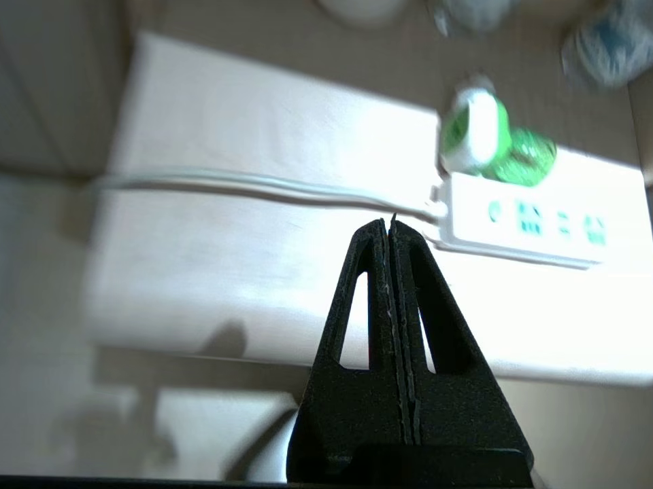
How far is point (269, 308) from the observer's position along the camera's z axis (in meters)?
0.285

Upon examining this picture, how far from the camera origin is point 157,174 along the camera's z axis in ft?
0.956

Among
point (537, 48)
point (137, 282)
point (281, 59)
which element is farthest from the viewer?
point (537, 48)

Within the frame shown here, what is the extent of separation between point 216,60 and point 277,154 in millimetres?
88

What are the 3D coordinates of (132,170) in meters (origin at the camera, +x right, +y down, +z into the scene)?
(-0.126, -0.049, 0.295)

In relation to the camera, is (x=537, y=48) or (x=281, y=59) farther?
(x=537, y=48)

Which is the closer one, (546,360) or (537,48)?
(546,360)

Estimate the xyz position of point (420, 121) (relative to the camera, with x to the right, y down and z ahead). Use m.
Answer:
(0.080, -0.104, 0.371)

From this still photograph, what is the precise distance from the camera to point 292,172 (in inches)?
12.70

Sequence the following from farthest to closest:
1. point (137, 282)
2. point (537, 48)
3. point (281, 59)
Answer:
point (537, 48) > point (281, 59) > point (137, 282)

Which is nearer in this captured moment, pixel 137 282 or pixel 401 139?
pixel 137 282

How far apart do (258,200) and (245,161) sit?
3.0 cm

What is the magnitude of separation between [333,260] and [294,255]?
1.07 inches

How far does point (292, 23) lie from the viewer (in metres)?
0.370

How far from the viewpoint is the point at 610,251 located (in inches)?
14.93

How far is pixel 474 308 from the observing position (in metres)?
0.326

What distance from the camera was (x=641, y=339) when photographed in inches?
14.10

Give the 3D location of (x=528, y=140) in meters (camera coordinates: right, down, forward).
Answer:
(0.165, -0.085, 0.354)

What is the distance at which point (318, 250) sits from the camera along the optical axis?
0.308 meters

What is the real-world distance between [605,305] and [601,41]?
0.250 m

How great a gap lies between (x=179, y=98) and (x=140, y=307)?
0.493 ft

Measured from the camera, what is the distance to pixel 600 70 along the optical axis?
411mm

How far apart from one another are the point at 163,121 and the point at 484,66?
29.6cm
